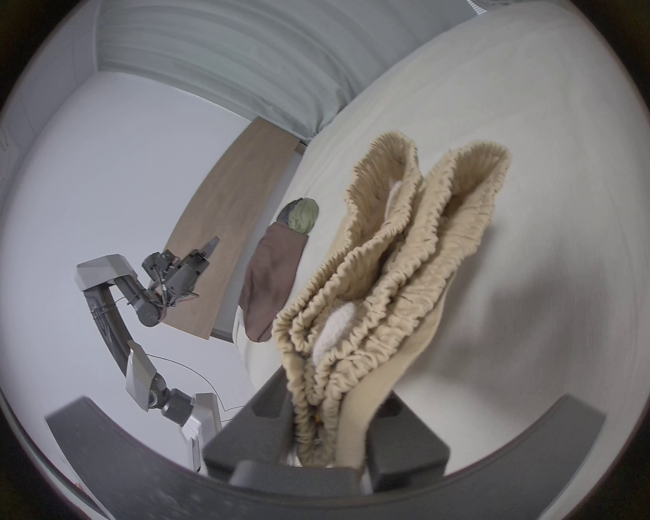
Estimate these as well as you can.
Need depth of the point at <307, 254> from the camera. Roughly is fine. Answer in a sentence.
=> The camera is 426 mm from the point at <307, 254>.
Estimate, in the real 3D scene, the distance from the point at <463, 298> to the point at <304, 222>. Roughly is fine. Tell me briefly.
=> Straight line: 409 mm.
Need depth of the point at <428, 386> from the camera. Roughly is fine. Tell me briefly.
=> 116 mm.
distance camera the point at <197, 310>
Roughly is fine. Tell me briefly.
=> Depth: 757 mm.
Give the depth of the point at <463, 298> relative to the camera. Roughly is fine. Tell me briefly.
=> Around 125 mm.
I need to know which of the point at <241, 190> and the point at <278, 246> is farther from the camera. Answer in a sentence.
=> The farther one is the point at <241, 190>.
